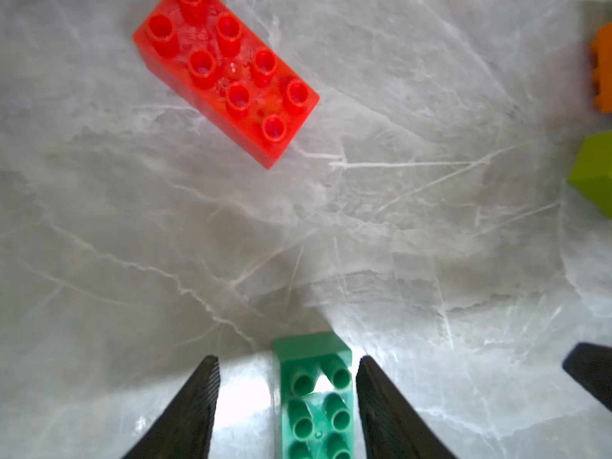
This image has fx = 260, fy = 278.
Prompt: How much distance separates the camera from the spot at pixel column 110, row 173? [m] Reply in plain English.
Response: 0.098 meters or so.

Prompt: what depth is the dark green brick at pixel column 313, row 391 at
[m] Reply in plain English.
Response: The depth is 0.102 meters.

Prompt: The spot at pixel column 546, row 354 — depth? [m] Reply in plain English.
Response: I'd say 0.174 meters.

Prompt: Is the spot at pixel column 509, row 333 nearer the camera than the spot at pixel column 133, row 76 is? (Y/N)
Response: N

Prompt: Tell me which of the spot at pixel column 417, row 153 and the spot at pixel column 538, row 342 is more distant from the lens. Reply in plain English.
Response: The spot at pixel column 538, row 342 sits farther back.

